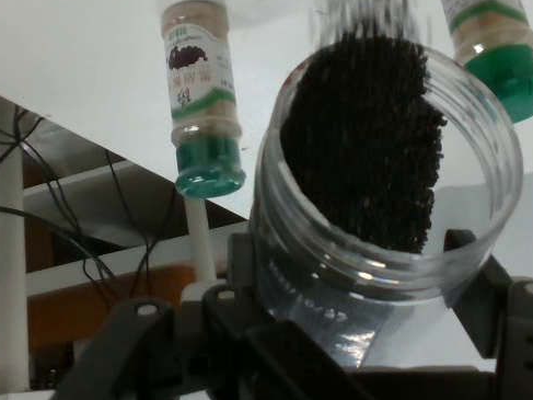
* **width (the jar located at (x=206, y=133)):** 3.4 centimetres
